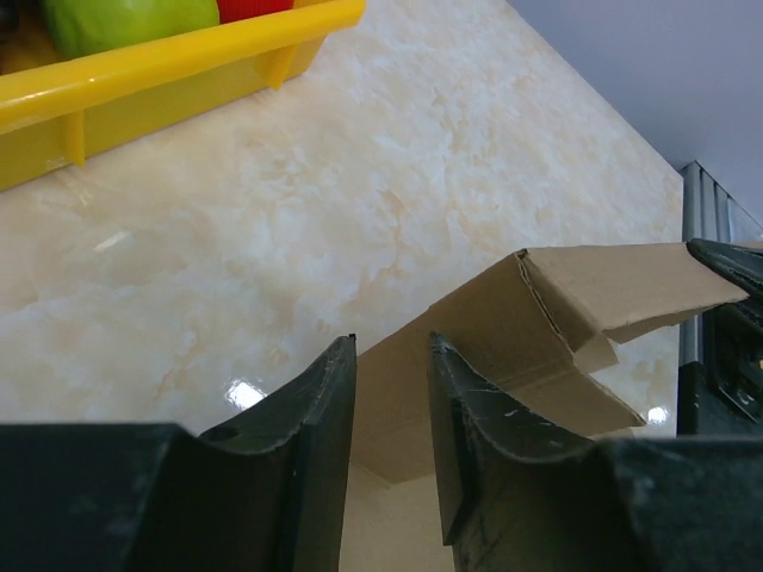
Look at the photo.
Of the yellow tray seen at [67, 112] and the box seen at [537, 322], which is closer to the fingertips on the gripper?
the box

If the green apple seen at [86, 26] were picked up and set down at the box seen at [537, 322], which way would it have moved across the image: left or right?
right

To drag the yellow tray seen at [67, 112] across to the green apple seen at [86, 26], does it go up or down in the image?
up

